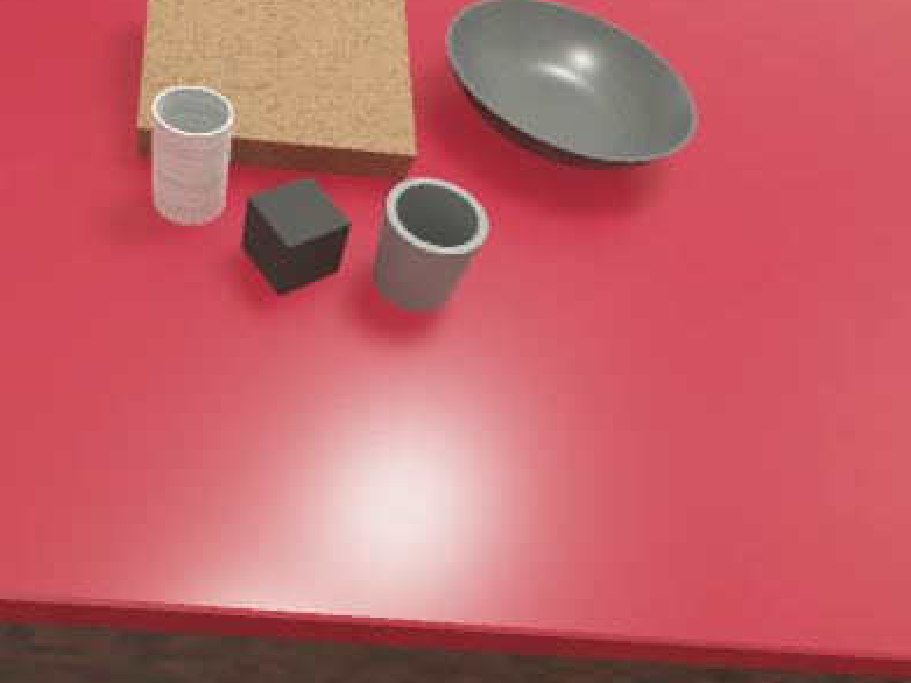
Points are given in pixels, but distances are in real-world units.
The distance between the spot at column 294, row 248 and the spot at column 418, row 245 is 2.3 inches.
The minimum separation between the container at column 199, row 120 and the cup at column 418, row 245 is 3.3 inches.
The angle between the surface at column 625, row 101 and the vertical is 55°.
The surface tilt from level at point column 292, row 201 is 0°.
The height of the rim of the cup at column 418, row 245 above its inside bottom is 1.7 inches.
